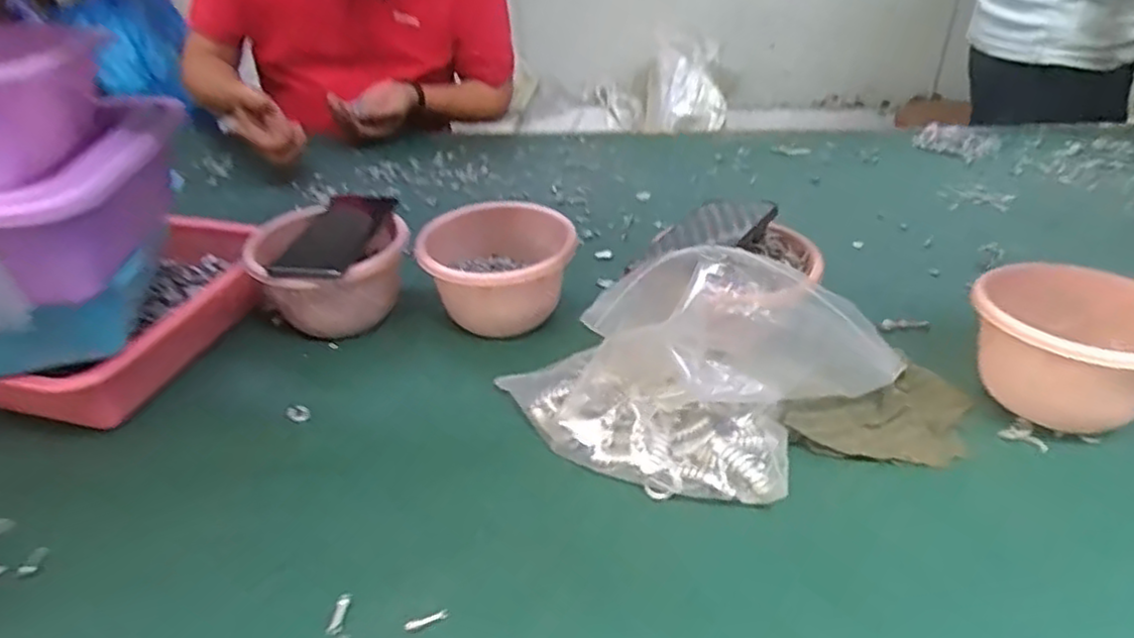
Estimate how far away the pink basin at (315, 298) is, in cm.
72.3
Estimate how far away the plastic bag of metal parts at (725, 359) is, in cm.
53.3
